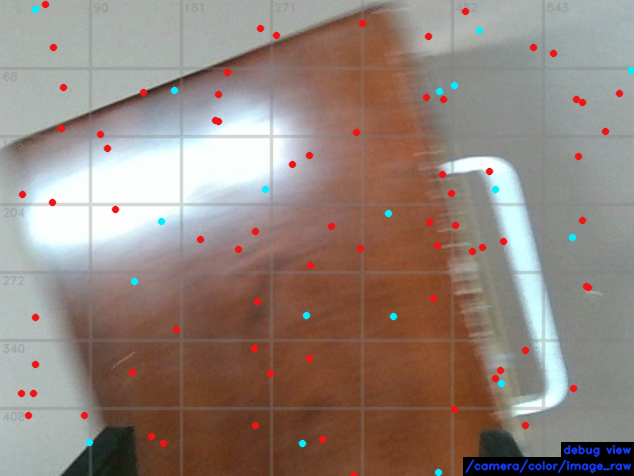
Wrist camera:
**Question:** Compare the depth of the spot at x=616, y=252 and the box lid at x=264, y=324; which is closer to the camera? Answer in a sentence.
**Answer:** From the camera's viewpoint, the closer of the spot at x=616, y=252 and the box lid at x=264, y=324 is the box lid at x=264, y=324.

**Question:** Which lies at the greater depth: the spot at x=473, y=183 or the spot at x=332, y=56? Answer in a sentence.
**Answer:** Of the spot at x=473, y=183 and the spot at x=332, y=56, the more remote from the camera is the spot at x=473, y=183.

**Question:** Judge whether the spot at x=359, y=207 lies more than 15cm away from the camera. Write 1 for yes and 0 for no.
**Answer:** 1

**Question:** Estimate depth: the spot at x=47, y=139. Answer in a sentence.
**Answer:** From where the picture was taken, the spot at x=47, y=139 is about 37cm away.

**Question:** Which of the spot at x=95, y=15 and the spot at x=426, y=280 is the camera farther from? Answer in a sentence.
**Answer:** Of the spot at x=95, y=15 and the spot at x=426, y=280, the more remote from the camera is the spot at x=95, y=15.

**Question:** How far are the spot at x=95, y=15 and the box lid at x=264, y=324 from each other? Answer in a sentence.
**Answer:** The box lid at x=264, y=324 lies at a distance from the spot at x=95, y=15 of about 40cm.

